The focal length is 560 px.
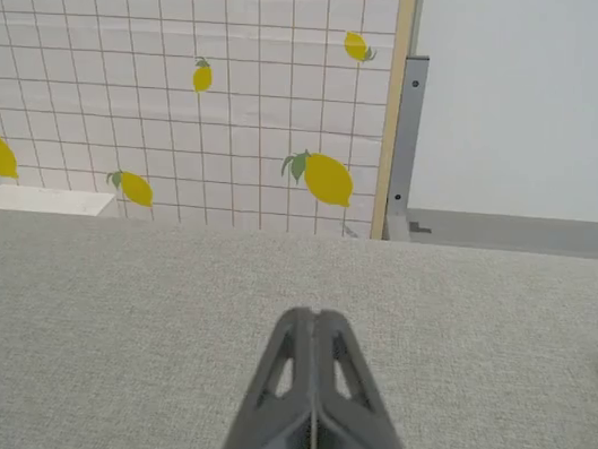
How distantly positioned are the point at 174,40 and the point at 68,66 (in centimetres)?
18.3

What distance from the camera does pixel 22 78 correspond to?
0.913 meters

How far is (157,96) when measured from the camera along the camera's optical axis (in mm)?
906

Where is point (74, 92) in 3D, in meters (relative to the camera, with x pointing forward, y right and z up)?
(0.915, -0.363, 0.212)

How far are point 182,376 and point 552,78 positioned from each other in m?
0.931

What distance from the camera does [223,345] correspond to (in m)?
0.303

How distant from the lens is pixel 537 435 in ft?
0.847

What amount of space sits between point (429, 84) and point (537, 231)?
0.388 metres

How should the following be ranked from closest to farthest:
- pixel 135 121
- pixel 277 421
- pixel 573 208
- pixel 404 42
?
1. pixel 277 421
2. pixel 404 42
3. pixel 135 121
4. pixel 573 208

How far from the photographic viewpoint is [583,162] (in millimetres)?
1059

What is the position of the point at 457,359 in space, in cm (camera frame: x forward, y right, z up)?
(30.6, 8.8, -7.5)

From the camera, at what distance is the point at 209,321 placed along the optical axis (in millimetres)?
322

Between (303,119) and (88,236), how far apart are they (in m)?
0.537

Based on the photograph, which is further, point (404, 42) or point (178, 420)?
point (404, 42)

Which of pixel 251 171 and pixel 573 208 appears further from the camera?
pixel 573 208

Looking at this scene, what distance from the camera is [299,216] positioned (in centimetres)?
97.5

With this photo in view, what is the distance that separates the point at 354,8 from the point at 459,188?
17.39 inches

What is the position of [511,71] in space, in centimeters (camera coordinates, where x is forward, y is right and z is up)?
(99.6, 37.0, 26.3)

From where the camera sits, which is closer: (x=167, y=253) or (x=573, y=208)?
(x=167, y=253)

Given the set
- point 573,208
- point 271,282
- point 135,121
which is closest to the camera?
point 271,282

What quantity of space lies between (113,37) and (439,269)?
0.680 metres

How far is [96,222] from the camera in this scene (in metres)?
0.445

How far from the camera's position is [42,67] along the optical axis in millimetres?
903
